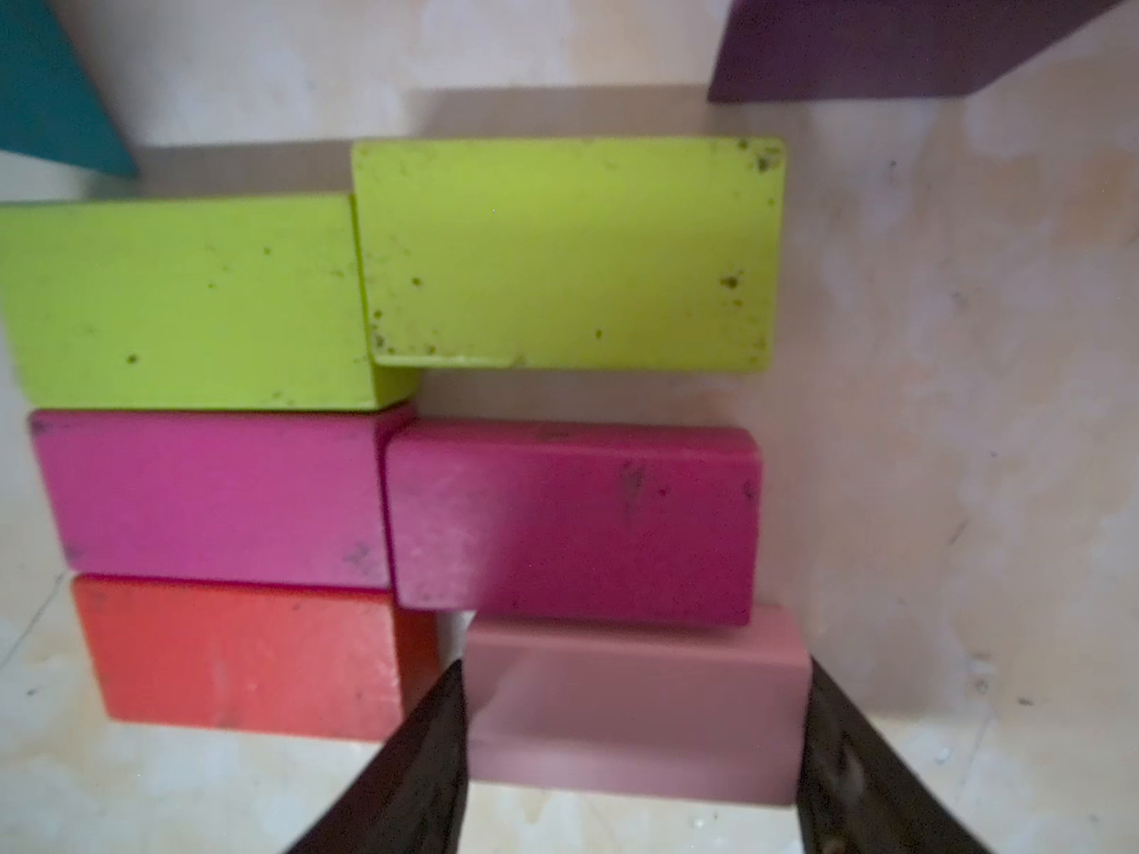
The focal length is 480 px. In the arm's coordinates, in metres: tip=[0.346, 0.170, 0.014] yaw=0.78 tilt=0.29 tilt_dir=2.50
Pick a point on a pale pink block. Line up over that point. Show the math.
Pale pink block: pixel (668, 713)
Where the gripper would land: (618, 695)
Error right in the image ~ 0.009 m
Error up in the image ~ 0.008 m (as if seen from straight overhead; perspective puts the point's pixel below the landing spot)
Image right, in the arm's axes = (cos(yaw), sin(yaw)) = (cos(0.78), sin(0.78)) = (0.711, 0.703)
Image up, in the arm's axes = (-sin(yaw), cos(yaw)) = (-0.703, 0.711)
Move = error right * image right + error up * image up = 0.009 * (0.711, 0.703) + 0.008 * (-0.703, 0.711) = (0.001, 0.012) m
New position = tip + move = (0.346, 0.170) + (0.001, 0.012) = (0.347, 0.182) m
Length of the move = sqrt(0.001**2 + 0.012**2) = 0.012 m
Lined up already (within 0.02 m)? 0.012 < 0.02, so yes
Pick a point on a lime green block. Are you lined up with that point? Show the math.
Lime green block: pixel (550, 253)
Where the gripper would land: (618, 695)
Error right in the image ~ -0.010 m
Error up in the image ~ 0.077 m
Image right, in the arm's axes = (cos(yaw), sin(yaw)) = (cos(0.78), sin(0.78)) = (0.711, 0.703)
Image up, in the arm's axes = (-sin(yaw), cos(yaw)) = (-0.703, 0.711)
Move = error right * image right + error up * image up = -0.010 * (0.711, 0.703) + 0.077 * (-0.703, 0.711) = (-0.061, 0.048) m
New position = tip + move = (0.346, 0.170) + (-0.061, 0.048) = (0.285, 0.218) m
Length of the move = sqrt((-0.061)**2 + 0.048**2) = 0.078 m
Lined up (within 0.02 m)? 0.078 >= 0.02, so no
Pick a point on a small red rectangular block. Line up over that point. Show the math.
Small red rectangular block: pixel (218, 656)
Where the gripper would land: (618, 695)
Error right in the image ~ -0.073 m
Error up in the image ~ 0.012 m
Image right, in the arm's axes = (cos(yaw), sin(yaw)) = (cos(0.78), sin(0.78)) = (0.711, 0.703)
Image up, in the arm's axes = (-sin(yaw), cos(yaw)) = (-0.703, 0.711)
Move = error right * image right + error up * image up = -0.073 * (0.711, 0.703) + 0.012 * (-0.703, 0.711) = (-0.060, -0.043) m
New position = tip + move = (0.346, 0.170) + (-0.060, -0.043) = (0.286, 0.127) m
Length of the move = sqrt((-0.060)**2 + (-0.043)**2) = 0.074 m
Lined up already (within 0.02 m)? 0.074 >= 0.02, so no
